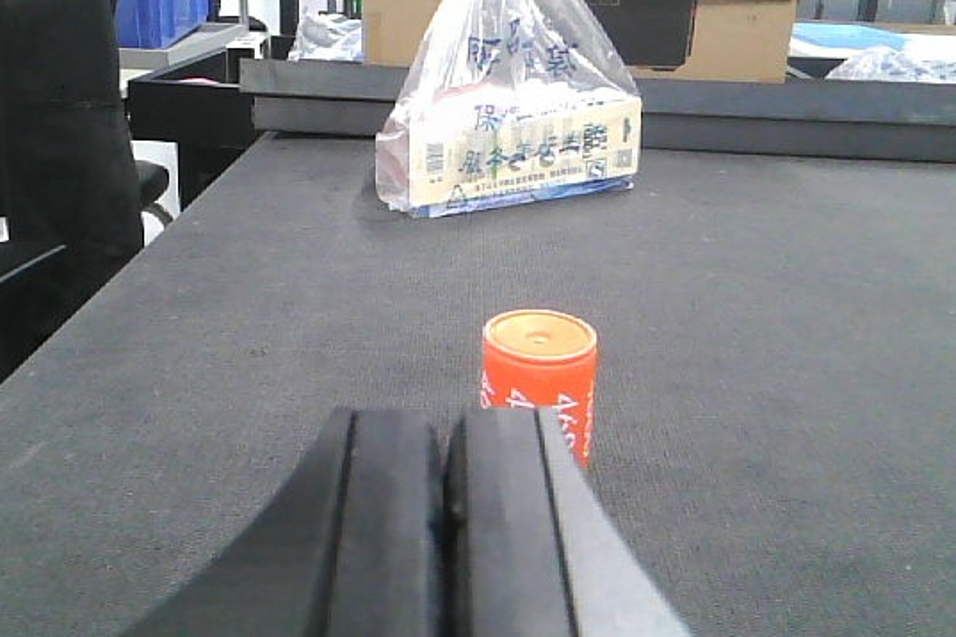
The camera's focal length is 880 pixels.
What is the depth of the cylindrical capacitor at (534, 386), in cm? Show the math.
Real size ≈ 4.5 cm
Opposite edges: (482, 384), (594, 390)
Size in pixels = √((594 − 482)² + (390 − 384)²) = 112 px
Distance = focal length × real size ÷ size in pixels = 880 × 4.5 ÷ 112 = 35.4 cm
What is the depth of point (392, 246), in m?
0.634
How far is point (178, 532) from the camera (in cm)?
33.6
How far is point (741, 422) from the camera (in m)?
0.422
